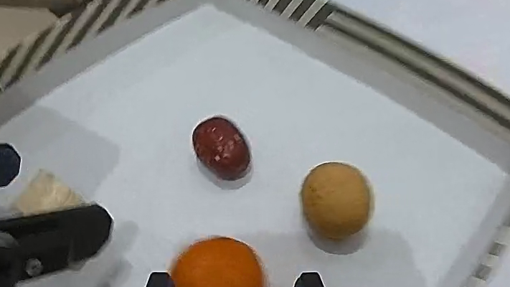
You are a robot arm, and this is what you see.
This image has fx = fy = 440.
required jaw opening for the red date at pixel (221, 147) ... 19mm
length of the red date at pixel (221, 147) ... 27mm
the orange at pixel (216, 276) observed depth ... 131mm
